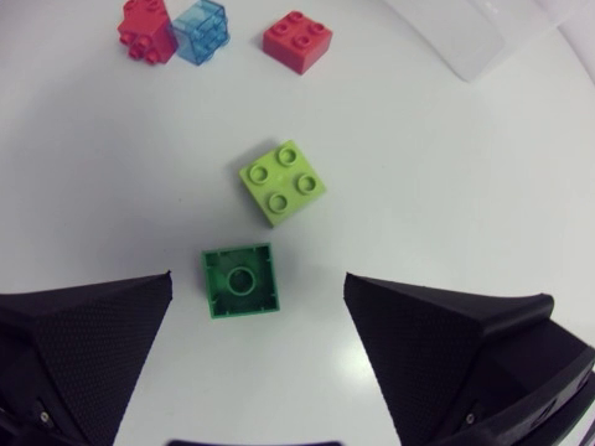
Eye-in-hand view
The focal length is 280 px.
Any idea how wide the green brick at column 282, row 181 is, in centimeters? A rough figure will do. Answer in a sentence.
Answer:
For the green brick at column 282, row 181, the width is 3 centimeters.
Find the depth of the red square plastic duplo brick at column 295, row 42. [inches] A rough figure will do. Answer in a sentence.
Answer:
Along the camera's viewing axis, the red square plastic duplo brick at column 295, row 42 is 6 inches out.
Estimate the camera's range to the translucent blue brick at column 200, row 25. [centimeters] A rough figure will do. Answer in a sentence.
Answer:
The translucent blue brick at column 200, row 25 has a depth from the camera of 14 centimeters.
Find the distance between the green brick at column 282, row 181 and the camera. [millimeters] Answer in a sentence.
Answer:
Measured from the camera, the green brick at column 282, row 181 is 133 millimeters away.
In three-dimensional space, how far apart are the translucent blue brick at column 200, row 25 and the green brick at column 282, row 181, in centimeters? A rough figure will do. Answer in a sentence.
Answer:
Measured in 3D, the distance from the translucent blue brick at column 200, row 25 to the green brick at column 282, row 181 is 10 centimeters.
